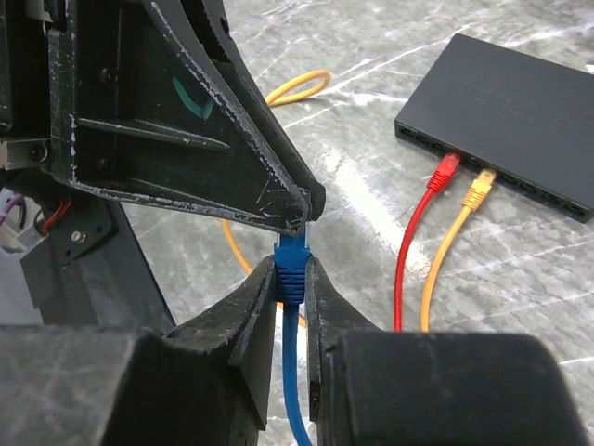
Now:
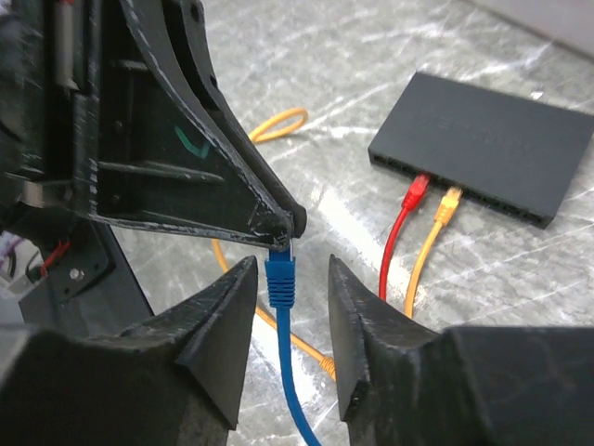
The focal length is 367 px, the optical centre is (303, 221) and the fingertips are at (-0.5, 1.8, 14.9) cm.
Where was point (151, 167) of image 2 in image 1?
[143, 128]
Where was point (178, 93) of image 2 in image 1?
[177, 35]
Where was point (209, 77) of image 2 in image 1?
[219, 19]
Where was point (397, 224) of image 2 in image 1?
[421, 206]
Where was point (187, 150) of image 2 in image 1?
[187, 108]
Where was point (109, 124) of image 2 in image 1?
[92, 70]
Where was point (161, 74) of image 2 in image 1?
[155, 9]
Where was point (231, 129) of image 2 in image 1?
[243, 86]
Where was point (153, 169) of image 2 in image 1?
[145, 130]
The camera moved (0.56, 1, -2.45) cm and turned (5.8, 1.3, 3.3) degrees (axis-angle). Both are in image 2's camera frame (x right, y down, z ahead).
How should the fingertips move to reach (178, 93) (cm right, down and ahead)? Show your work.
Match in image 1: (177, 35)
Lens distortion: too large to triangulate
Depth by eye: about 13.7 cm
Right of the camera = (x - centre x) * depth / focal length = (178 - 303) * 13.7 / 367 = -4.7 cm
Down from the camera = (y - centre y) * depth / focal length = (93 - 221) * 13.7 / 367 = -4.8 cm
Offset = (right, down, depth) - fingertips = (-4.7, -4.8, 13.7) - (-0.5, 1.8, 14.9) = (-4.2, -6.6, -1.2) cm
Between the fingers? no
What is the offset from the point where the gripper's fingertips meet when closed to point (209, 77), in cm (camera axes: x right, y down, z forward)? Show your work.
Match in image 1: (219, 19)
Lens distortion: small
Without the rotation = (219, 19) rotated by (-5.8, -1.3, -3.3) degrees = (204, 69)
Shift in y = 69 - 77 = -8 px, too small to triangulate
Depth by eye: about 16.8 cm
Right of the camera = (x - centre x) * depth / focal length = (209 - 303) * 16.8 / 367 = -4.3 cm
Down from the camera = (y - centre y) * depth / focal length = (77 - 221) * 16.8 / 367 = -6.6 cm
Offset = (right, down, depth) - fingertips = (-4.3, -6.6, 16.8) - (-0.5, 1.8, 14.9) = (-3.8, -8.4, 1.9) cm
Between the fingers? no
